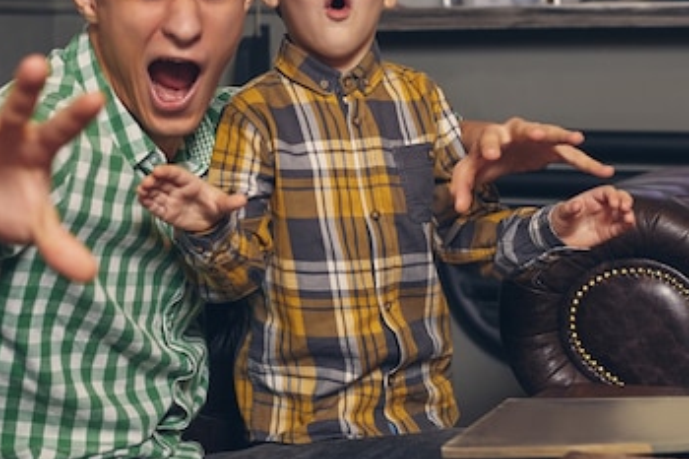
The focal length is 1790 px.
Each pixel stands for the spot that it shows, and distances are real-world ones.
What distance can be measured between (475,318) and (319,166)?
1611 millimetres

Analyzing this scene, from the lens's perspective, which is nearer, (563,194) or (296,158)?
(296,158)

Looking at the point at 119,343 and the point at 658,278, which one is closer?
the point at 119,343

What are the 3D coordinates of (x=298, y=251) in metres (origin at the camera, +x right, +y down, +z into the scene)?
(-0.05, 0.02, 1.96)

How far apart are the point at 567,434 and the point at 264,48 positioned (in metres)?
2.18

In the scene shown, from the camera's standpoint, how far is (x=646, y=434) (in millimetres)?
1584

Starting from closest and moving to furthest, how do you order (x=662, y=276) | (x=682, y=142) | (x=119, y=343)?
1. (x=119, y=343)
2. (x=662, y=276)
3. (x=682, y=142)

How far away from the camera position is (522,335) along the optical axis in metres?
2.35

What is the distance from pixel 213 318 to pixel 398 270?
0.83 feet

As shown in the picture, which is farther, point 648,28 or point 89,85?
point 648,28

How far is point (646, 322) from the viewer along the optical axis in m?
2.28

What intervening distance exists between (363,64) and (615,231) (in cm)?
36

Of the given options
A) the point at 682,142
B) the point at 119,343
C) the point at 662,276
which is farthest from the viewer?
the point at 682,142

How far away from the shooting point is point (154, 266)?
70.2 inches

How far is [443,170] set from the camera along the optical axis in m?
2.09

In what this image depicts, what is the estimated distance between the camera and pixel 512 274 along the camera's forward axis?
2017mm

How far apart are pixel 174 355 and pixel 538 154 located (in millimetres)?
437

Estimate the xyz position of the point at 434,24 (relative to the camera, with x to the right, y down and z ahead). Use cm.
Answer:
(17, -39, 340)

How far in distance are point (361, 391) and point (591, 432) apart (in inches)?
16.2

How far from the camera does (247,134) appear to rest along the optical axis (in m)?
1.96

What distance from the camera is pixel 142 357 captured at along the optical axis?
1.74 metres

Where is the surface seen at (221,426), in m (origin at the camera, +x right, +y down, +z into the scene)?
(-0.15, 0.24, 2.18)

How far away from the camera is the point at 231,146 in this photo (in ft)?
6.43
